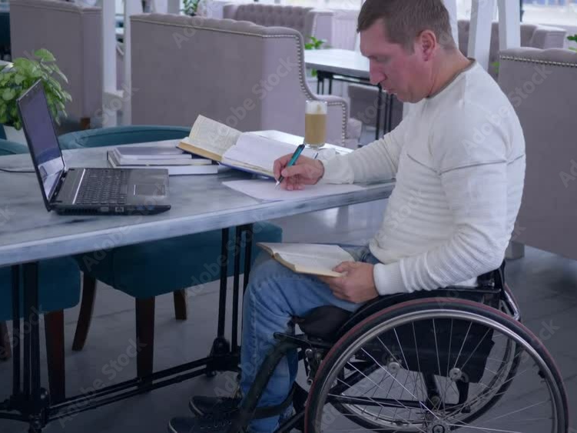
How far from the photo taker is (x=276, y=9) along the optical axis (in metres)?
9.33

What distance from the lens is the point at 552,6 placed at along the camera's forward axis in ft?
28.4

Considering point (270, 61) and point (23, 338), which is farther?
point (270, 61)

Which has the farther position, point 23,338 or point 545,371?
point 23,338

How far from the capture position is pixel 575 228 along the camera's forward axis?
10.1 feet

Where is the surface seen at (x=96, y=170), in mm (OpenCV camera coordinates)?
(-413, -99, 1699)

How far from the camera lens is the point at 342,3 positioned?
10.7 metres

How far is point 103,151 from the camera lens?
6.45 ft

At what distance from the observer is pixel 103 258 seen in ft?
6.41

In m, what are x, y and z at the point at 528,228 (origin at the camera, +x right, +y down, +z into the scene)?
(1.00, 0.05, 3.27)

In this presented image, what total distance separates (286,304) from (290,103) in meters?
2.50

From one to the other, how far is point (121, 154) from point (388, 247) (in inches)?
26.5

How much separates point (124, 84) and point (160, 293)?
3.51 m

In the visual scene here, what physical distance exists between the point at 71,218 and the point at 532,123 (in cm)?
229

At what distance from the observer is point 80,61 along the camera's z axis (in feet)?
18.6

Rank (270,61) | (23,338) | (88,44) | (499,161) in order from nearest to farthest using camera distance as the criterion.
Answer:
(499,161) < (23,338) < (270,61) < (88,44)

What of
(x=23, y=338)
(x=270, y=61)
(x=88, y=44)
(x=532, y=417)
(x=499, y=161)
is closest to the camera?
(x=499, y=161)

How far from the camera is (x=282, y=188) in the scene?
170 cm

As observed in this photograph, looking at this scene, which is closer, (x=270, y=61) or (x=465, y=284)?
(x=465, y=284)

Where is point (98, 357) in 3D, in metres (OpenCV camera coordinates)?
(-0.57, 0.42, 2.36)

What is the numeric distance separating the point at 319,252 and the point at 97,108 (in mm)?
4459

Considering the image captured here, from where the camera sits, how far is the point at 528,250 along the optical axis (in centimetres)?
362

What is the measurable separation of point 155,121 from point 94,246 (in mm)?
3474
